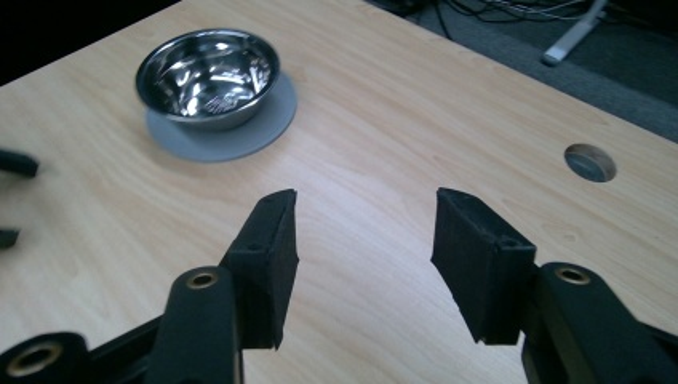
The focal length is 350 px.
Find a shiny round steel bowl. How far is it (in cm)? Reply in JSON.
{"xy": [208, 74], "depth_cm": 38.0}
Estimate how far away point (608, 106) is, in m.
1.323
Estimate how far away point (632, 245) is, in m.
0.303
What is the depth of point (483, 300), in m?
0.074
